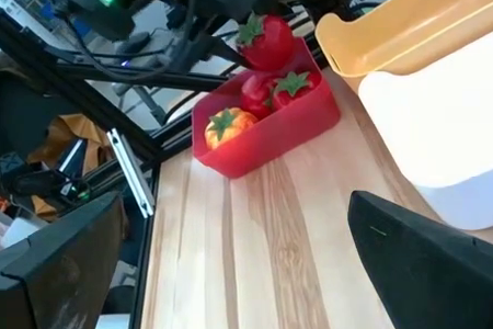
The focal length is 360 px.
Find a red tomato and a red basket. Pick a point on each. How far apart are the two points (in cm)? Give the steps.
Red tomato: at (295, 86), depth ≈ 41.5 cm
Red basket: at (300, 122), depth ≈ 41.8 cm
Gap across the image ≈ 4.3 cm
Depth gap = 41.8 - 41.5 = 0.3 cm
Straight-line distance = √(gap across the image² + depth gap²) = √(4.3² + 0.3²) = 4.3 cm
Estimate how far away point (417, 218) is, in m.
0.084
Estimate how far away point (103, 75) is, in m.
0.507
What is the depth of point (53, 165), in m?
1.191
